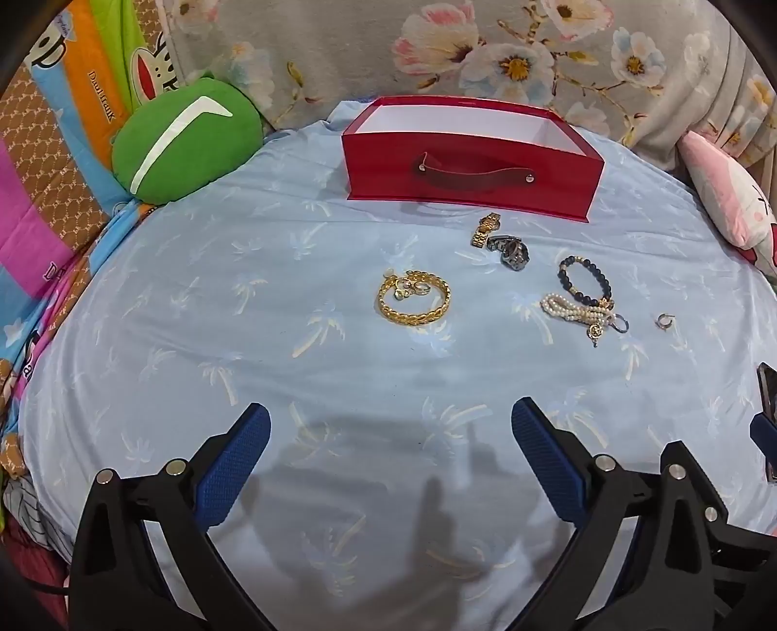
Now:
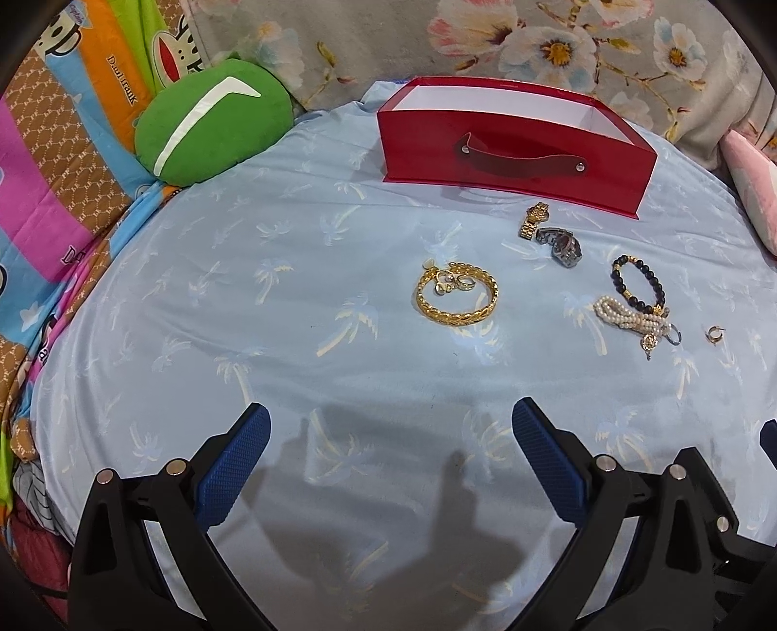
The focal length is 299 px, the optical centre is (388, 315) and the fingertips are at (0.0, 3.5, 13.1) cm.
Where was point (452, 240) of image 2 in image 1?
[409, 250]
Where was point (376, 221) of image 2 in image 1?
[340, 236]
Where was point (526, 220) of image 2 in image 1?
[478, 229]
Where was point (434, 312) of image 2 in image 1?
[393, 314]
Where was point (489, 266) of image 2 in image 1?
[443, 273]
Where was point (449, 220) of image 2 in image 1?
[406, 233]
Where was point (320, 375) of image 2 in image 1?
[296, 374]
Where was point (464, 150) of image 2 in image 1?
[421, 168]
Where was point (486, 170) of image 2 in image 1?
[442, 185]
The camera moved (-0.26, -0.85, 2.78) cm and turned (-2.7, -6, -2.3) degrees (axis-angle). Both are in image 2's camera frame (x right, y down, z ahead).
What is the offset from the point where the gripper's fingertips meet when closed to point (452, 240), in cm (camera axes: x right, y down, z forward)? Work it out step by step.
In image 1: (409, 250)
Lens distortion: small
With the camera's turn undone = (409, 250) rotated by (2.7, 6, 2.3) degrees = (444, 236)
Shift in x = 444 - 452 = -8 px, too small to triangulate
Depth by eye ≈ 25.0 cm
Right of the camera ≈ 5.6 cm
Down from the camera ≈ -6.5 cm
Offset = (right, down, depth) - fingertips = (5.6, -6.5, 25.0) - (0.0, 3.5, 13.1) = (5.6, -10.0, 11.9) cm
Between the fingers? no
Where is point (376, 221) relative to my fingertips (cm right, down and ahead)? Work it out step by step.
In image 1: (340, 236)
Lens distortion: small
With the camera's turn undone = (340, 236) rotated by (2.7, 6, 2.3) degrees = (375, 220)
Shift in x = 375 - 376 = -1 px, too small to triangulate
Depth by eye ≈ 27.7 cm
Right of the camera ≈ -1.2 cm
Down from the camera ≈ -9.0 cm
Offset = (right, down, depth) - fingertips = (-1.2, -9.0, 27.7) - (0.0, 3.5, 13.1) = (-1.2, -12.5, 14.6) cm
Between the fingers? no
